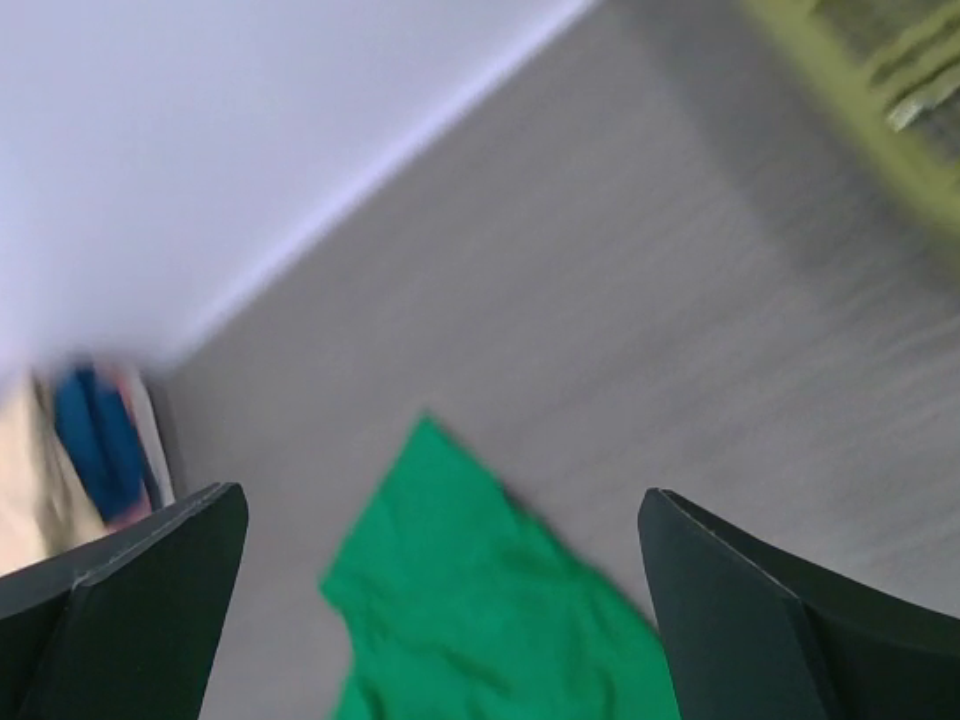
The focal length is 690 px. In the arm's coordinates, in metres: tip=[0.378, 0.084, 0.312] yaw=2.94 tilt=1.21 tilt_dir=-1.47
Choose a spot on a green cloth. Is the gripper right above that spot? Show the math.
Green cloth: at (508, 713)
Spot straight below the gripper: (781, 554)
Error right in the image ~ -0.178 m
Error up in the image ~ -0.100 m
Image right, in the arm's axes = (cos(yaw), sin(yaw)) = (cos(2.94), sin(2.94)) = (-0.980, 0.200)
Image up, in the arm's axes = (-sin(yaw), cos(yaw)) = (-0.200, -0.980)
Move = error right * image right + error up * image up = -0.178 * (-0.980, 0.200) + (-0.100) * (-0.200, -0.980) = (0.194, 0.062) m
Goal = tip + move = (0.378, 0.084) + (0.194, 0.062) = (0.572, 0.146) m
Distance to move = sqrt(0.194**2 + 0.062**2) = 0.204 m
Lined up (within 0.02 m)? 0.204 >= 0.02, so no
